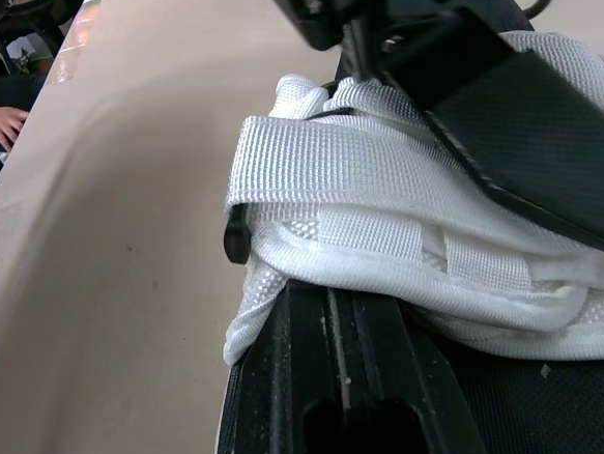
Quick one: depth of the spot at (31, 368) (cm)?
13.8 cm
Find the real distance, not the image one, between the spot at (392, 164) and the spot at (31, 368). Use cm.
14.1 cm
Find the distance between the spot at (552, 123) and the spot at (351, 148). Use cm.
3.9 cm
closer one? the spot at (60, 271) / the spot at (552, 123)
the spot at (552, 123)
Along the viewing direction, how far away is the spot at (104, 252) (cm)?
17.5 cm
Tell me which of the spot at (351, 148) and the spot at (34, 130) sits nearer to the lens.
the spot at (351, 148)
